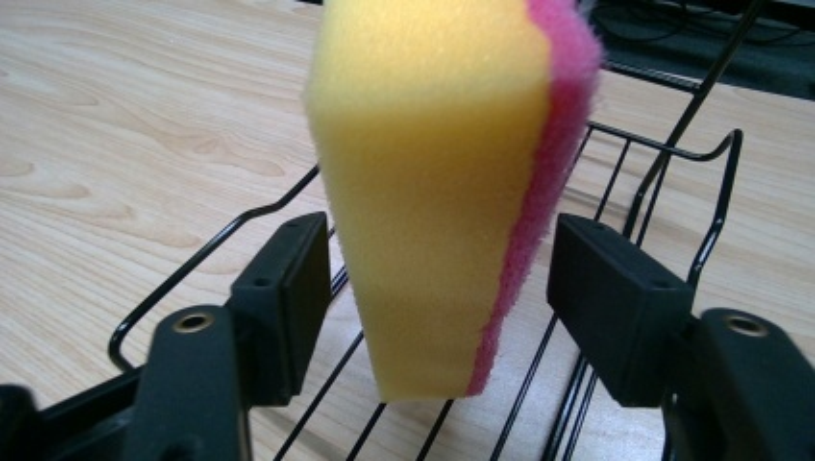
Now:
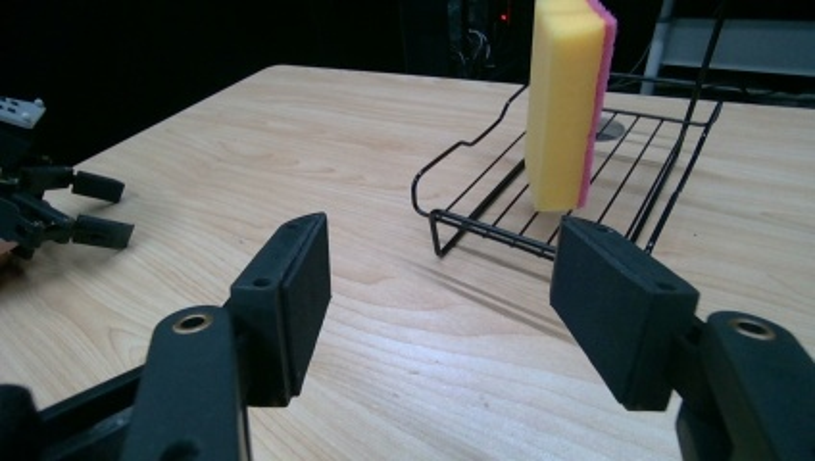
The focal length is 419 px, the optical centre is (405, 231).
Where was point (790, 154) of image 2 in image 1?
[805, 195]
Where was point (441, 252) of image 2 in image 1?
hidden
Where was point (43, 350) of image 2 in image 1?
out of view
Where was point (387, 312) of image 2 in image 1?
out of view
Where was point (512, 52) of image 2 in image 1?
out of view
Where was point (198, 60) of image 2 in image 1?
out of view
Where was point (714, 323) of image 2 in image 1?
on the gripper
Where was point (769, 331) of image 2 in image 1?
on the gripper
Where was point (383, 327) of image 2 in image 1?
out of view
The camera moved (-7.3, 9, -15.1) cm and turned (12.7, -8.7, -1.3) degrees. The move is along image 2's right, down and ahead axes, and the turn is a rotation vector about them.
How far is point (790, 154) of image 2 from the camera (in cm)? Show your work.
In image 1: (805, 195)
Lens distortion: small
Without the rotation = (805, 195) rotated by (-12.7, 8.7, 1.3) degrees = (953, 302)
Shift in x = 953 − 790 = 163 px
Pixels from centre = 953 − 405 = 548 px
Depth = (focal length × move right − pixels from centre × move ahead) ÷ shift = (419 × (-7.3) − 548 × (-15.1)) ÷ 163 = (-3058.7 − (-8274.8)) ÷ 163 = 5216.1 ÷ 163 = 32.0 cm
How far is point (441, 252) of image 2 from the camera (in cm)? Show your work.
In image 1: hidden, so can't triangulate
Depth by eye ≈ 29.0 cm
